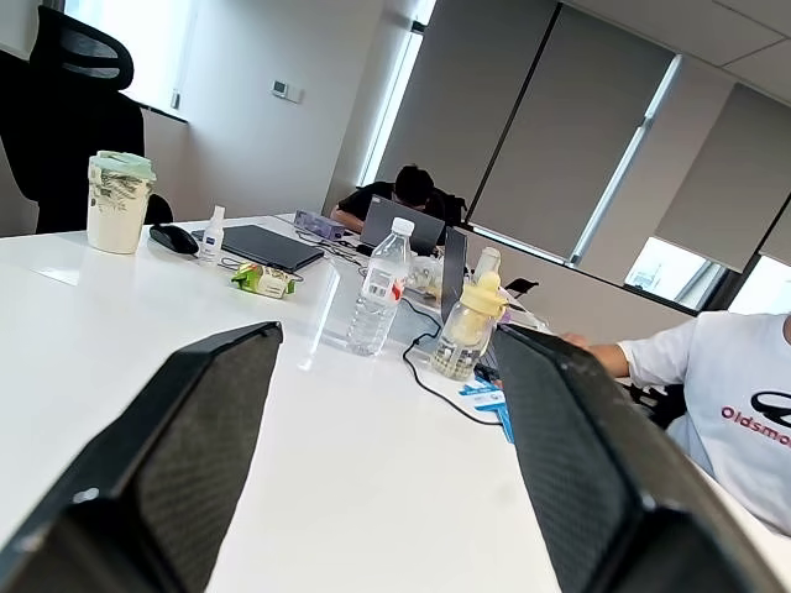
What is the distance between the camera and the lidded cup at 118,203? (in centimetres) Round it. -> Its depth is about 61 cm.
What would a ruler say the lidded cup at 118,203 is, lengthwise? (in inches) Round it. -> 7 in, roughly.
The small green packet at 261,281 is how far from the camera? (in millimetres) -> Around 714 mm.
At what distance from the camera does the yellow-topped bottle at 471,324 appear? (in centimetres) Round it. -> I'd say 67 cm.
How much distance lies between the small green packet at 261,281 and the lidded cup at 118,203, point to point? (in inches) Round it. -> Best guess: 10 in.
